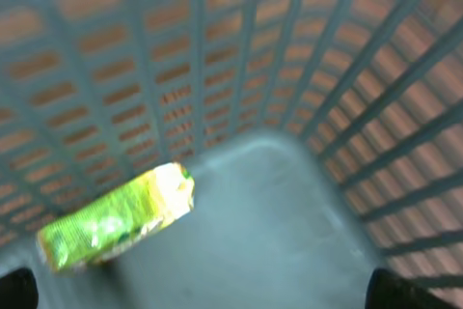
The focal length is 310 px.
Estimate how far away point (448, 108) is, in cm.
18.8
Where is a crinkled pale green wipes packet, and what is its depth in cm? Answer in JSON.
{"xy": [91, 236], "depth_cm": 25.1}
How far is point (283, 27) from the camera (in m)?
0.211
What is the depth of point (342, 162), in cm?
29.0
